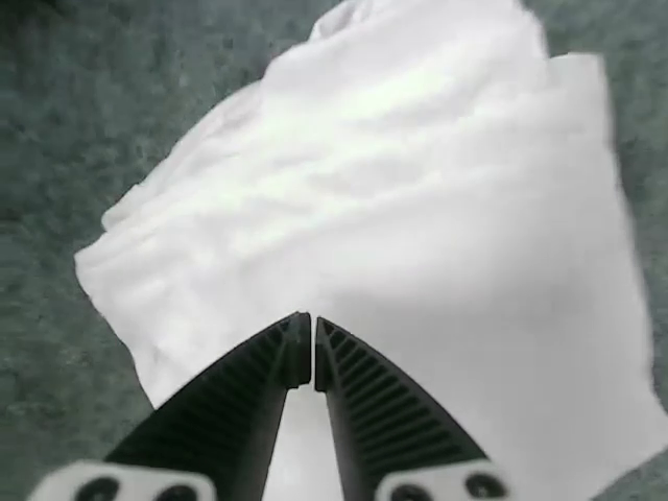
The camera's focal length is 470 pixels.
measured depth of pixel (386, 267) - 0.144 m.
measured depth of the white shirt at (397, 209) - 0.140 m.
measured depth of pixel (460, 222) - 0.142 m.
measured depth of pixel (153, 231) - 0.140 m.
measured depth of pixel (629, 186) - 0.152 m.
measured depth of pixel (100, 62) - 0.132 m.
